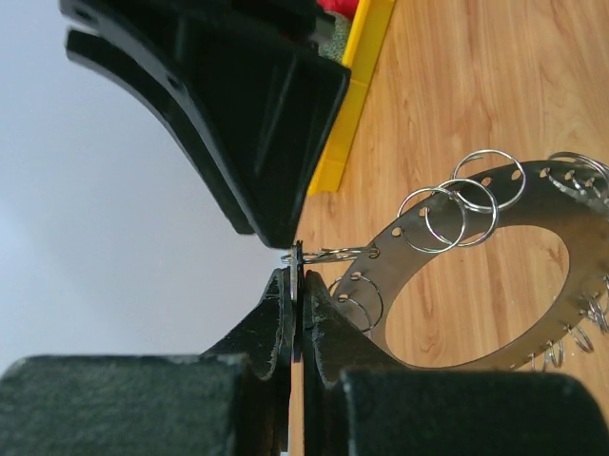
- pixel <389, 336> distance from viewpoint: 0.537 metres
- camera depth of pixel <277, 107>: 0.158 metres
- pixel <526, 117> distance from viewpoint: 0.408 metres
